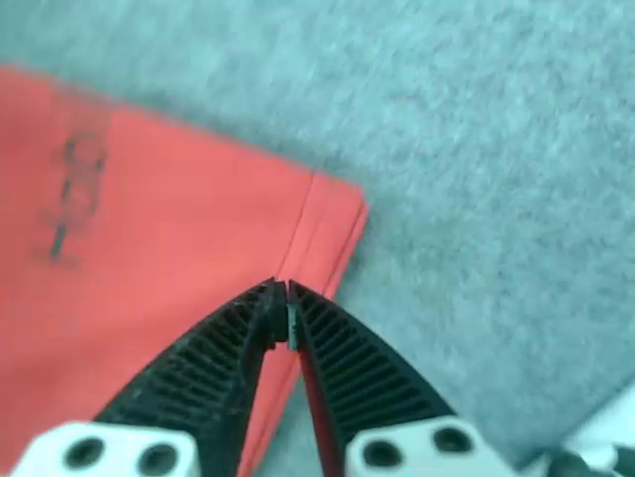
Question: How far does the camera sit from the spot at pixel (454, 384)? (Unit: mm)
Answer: 182 millimeters

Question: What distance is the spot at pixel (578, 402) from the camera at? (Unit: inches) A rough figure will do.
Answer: 7 inches

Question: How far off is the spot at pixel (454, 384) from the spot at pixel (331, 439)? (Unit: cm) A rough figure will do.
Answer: 11 centimeters

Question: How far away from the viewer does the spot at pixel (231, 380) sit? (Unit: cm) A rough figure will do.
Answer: 9 centimeters

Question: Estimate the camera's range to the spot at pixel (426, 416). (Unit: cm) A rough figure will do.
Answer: 8 centimeters

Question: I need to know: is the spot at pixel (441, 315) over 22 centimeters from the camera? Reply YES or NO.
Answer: NO

